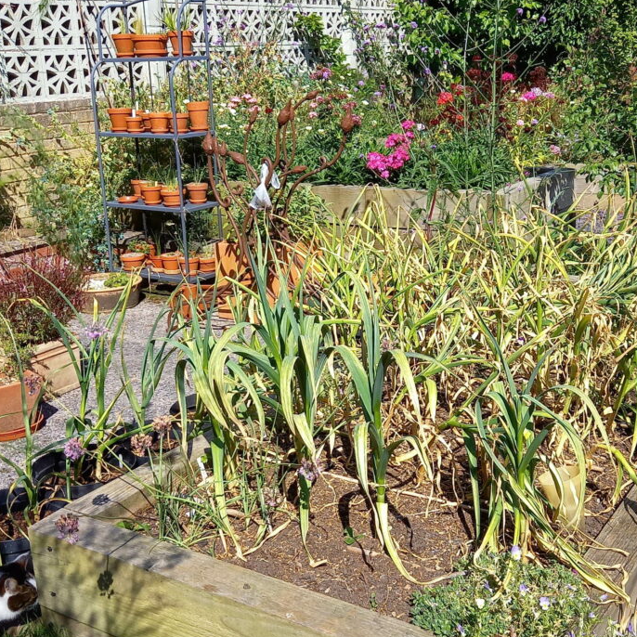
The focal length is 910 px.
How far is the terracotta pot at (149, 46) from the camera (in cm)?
602.0
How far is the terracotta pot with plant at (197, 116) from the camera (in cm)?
620.5
